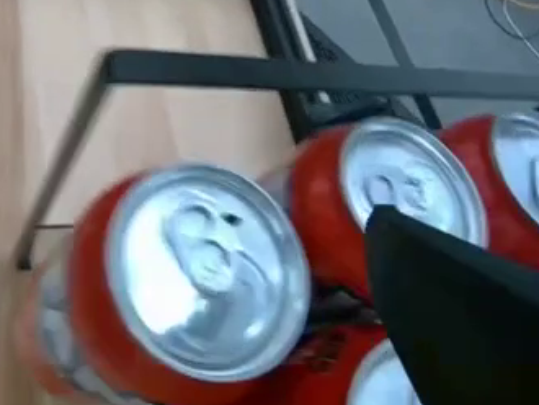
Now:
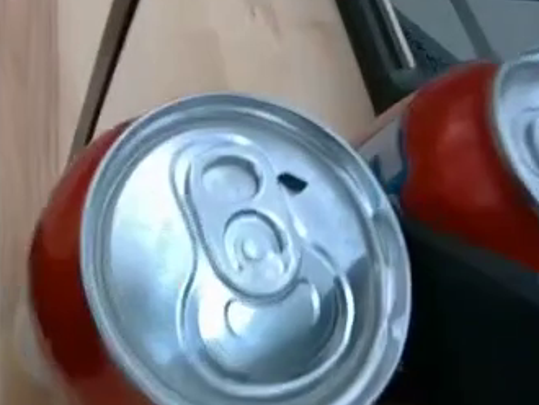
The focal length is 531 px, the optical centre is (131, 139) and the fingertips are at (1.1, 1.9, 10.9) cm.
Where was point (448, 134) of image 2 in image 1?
[315, 185]
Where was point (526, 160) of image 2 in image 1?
[361, 202]
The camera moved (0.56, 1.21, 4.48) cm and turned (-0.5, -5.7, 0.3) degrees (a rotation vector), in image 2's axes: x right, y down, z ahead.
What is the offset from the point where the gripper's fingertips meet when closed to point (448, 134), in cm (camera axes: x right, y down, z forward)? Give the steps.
Match in image 1: (315, 185)
Lens distortion: small
Corrected for the turn = (315, 185) rotated by (0.5, 5.7, -0.3) degrees = (377, 181)
Shift in x = 377 - 448 = -71 px
Pixels from centre = 377 - 131 = 246 px
Depth = (focal length · move right - pixels from centre · move ahead) / shift = (531 · 0.56 - 246 · 4.48) / (-71) = (297.36 - 1102.08) / (-71) = -804.72 / (-71) = 11.3 cm
Right of the camera = (x - centre x) · depth / focal length = (448 - 131) · 11.3 / 531 = 6.7 cm
Down from the camera = (y - centre y) · depth / focal length = (134 - 139) · 11.3 / 531 = -0.1 cm
Offset = (right, down, depth) - fingertips = (6.7, -0.1, 11.3) - (1.1, 1.9, 10.9) = (5.6, -2.0, 0.4) cm
Between the fingers? no
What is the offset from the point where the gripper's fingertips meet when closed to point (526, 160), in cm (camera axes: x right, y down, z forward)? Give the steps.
Match in image 1: (361, 202)
Lens distortion: small
Corrected for the turn = (361, 202) rotated by (0.5, 5.7, -0.3) degrees = (427, 199)
Shift in x = 427 - 526 = -99 px
Pixels from centre = 427 - 131 = 296 px
Depth = (focal length · move right - pixels from centre · move ahead) / shift = (531 · 0.56 - 296 · 4.48) / (-99) = (297.36 - 1326.08) / (-99) = -1028.72 / (-99) = 10.4 cm
Right of the camera ≈ 7.9 cm
Down from the camera ≈ 0.4 cm
Offset = (right, down, depth) - fingertips = (7.9, 0.4, 10.4) - (1.1, 1.9, 10.9) = (6.8, -1.5, -0.5) cm
Between the fingers? no
